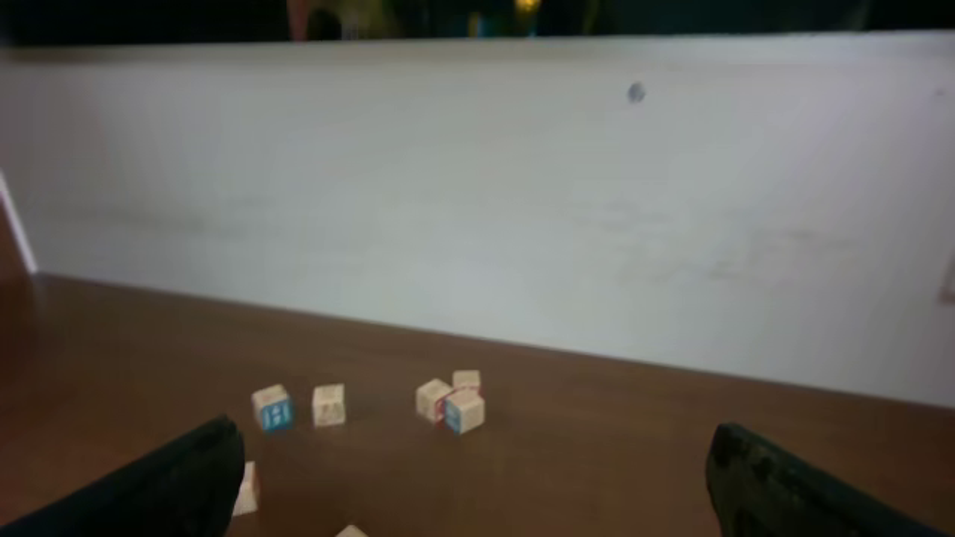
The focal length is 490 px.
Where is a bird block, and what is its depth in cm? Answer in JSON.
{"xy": [330, 394], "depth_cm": 51.0}
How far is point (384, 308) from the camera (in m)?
0.722
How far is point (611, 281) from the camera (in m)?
0.611
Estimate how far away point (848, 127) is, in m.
0.482
